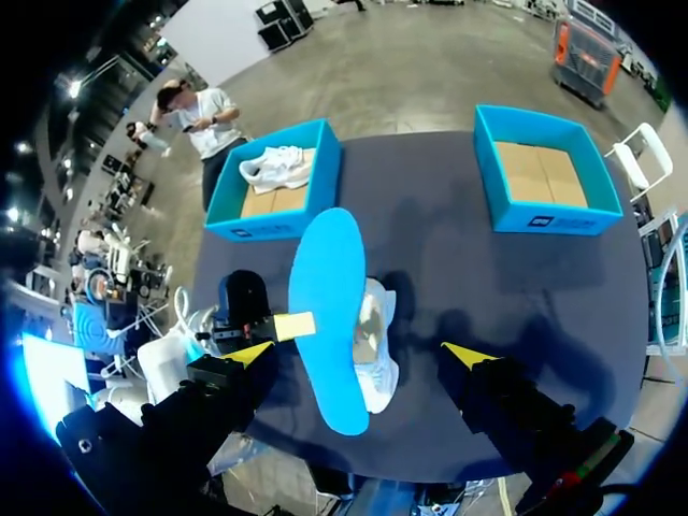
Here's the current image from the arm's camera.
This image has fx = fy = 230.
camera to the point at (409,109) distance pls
About 1596 millimeters.
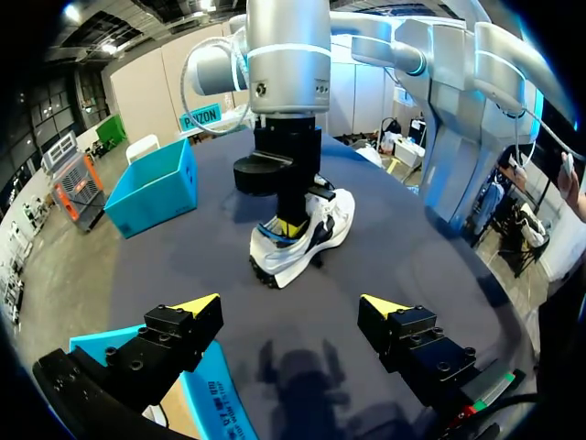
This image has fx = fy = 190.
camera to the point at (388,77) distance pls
About 2025 millimeters.
